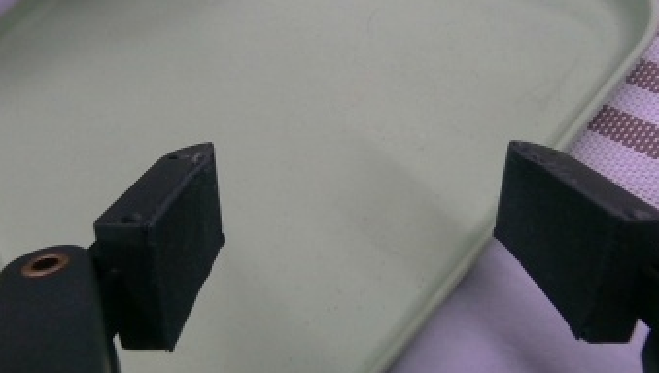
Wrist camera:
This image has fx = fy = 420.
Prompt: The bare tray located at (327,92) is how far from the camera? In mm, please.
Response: 182 mm.

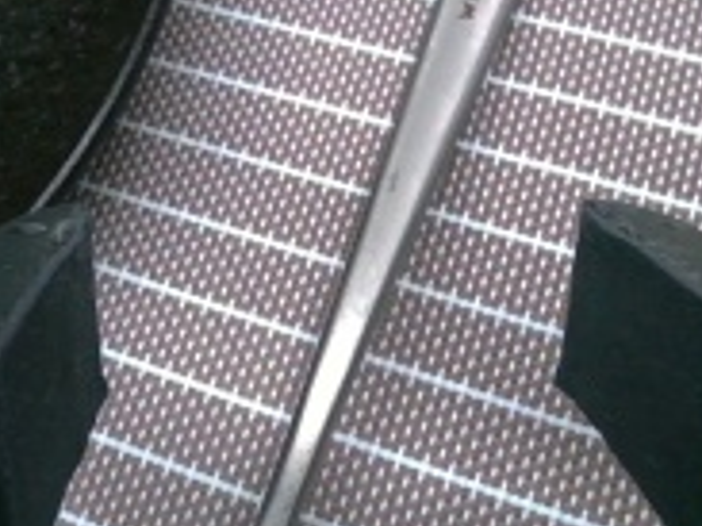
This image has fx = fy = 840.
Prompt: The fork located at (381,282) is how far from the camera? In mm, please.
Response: 127 mm.

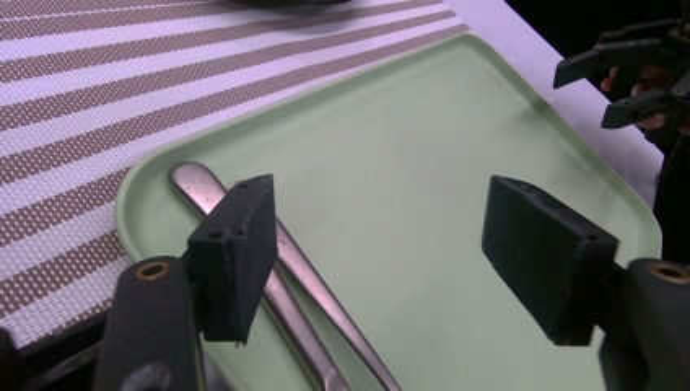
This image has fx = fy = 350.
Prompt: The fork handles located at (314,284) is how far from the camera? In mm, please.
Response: 153 mm.

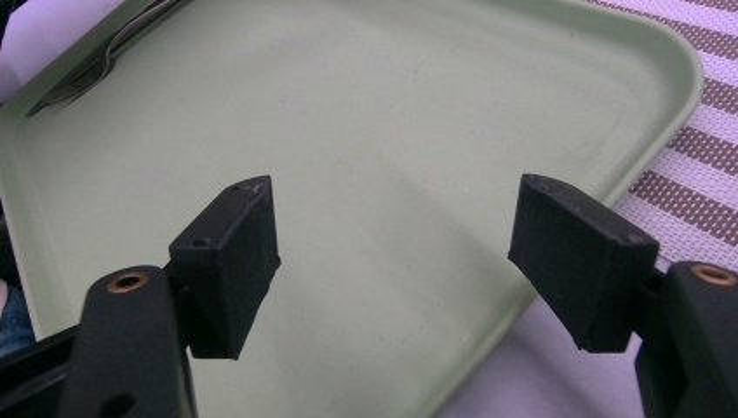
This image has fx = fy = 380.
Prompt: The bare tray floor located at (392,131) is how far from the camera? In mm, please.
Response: 171 mm.

